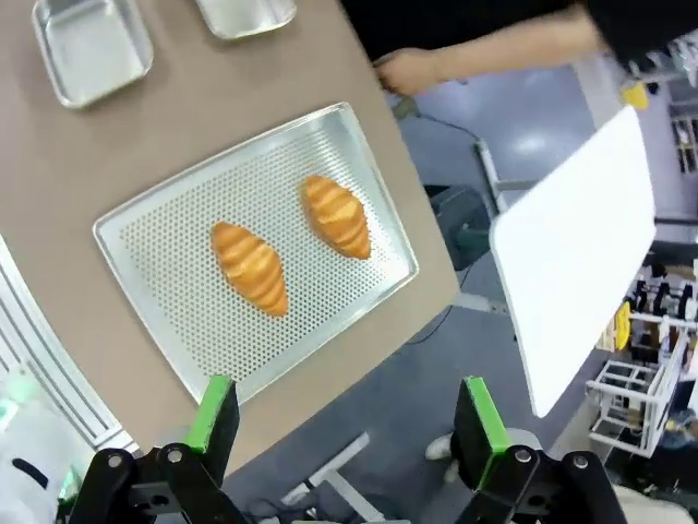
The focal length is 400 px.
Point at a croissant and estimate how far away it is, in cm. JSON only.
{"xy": [251, 264], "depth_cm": 47.7}
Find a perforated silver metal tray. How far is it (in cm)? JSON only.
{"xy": [154, 239], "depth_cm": 45.3}
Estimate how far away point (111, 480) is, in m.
0.07
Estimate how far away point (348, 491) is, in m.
1.55
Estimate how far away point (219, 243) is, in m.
0.47
